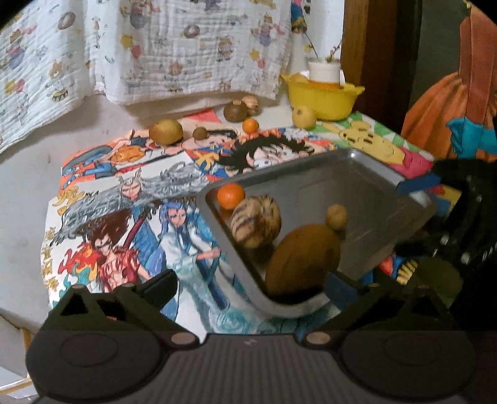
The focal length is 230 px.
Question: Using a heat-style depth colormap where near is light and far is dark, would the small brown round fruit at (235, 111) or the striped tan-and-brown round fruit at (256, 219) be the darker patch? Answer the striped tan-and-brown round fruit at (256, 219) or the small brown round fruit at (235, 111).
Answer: the small brown round fruit

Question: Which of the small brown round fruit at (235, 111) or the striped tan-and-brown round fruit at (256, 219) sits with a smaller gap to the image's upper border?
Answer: the small brown round fruit

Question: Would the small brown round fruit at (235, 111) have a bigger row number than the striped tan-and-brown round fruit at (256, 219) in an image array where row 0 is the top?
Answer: no

